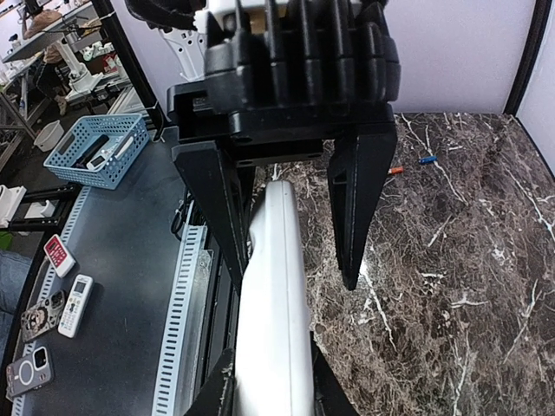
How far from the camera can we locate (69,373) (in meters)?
0.42

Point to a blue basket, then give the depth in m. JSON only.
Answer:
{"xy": [95, 149], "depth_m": 0.773}

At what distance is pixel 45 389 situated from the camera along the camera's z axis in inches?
15.78

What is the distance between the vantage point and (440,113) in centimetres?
63.8

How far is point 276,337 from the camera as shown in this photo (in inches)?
2.96

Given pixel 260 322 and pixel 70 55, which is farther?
pixel 70 55

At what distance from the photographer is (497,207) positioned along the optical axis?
0.47 meters

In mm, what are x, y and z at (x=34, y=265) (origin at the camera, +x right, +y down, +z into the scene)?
(-606, 147, 591)

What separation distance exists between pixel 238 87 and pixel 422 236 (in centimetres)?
46.9

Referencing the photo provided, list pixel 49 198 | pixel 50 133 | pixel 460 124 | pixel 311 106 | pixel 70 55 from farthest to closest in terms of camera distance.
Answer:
pixel 50 133 > pixel 70 55 > pixel 49 198 > pixel 460 124 > pixel 311 106

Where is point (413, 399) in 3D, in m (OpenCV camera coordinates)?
(0.203, 0.269, 0.326)

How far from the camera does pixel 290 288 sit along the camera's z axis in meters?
0.09

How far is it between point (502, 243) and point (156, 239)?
66.5 cm

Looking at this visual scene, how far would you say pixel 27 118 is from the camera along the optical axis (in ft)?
8.06

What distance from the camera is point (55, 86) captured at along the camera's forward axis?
103.73 inches

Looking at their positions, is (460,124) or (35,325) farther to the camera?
(460,124)

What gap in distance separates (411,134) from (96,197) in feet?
2.57

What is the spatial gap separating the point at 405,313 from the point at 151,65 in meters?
0.77
